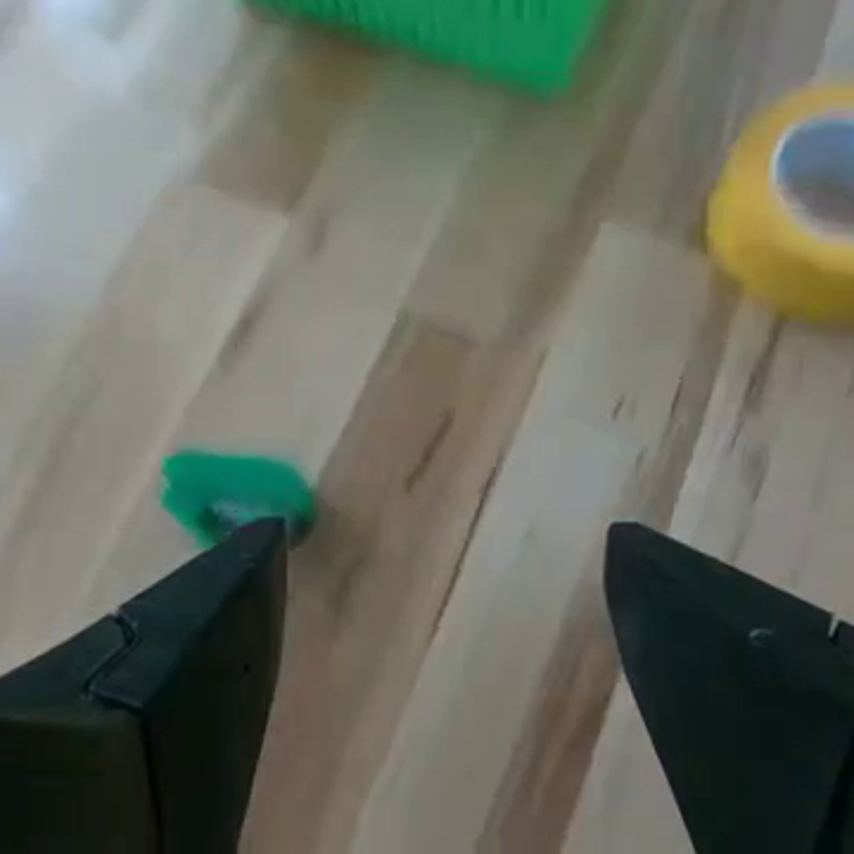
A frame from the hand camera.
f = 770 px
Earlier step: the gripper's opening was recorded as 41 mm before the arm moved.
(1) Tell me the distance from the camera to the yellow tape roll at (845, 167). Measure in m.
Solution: 0.220 m
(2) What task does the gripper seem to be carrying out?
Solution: It seems to be reaching to pick up a small green object from the wooden surface.
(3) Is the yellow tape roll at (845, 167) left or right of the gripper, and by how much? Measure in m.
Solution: right by 0.125 m
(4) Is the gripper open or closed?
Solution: It is open.
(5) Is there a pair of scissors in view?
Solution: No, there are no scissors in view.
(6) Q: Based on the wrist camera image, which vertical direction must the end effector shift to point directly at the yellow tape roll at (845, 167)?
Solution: up
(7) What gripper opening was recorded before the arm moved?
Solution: The recorded gripper opening was 41 mm.
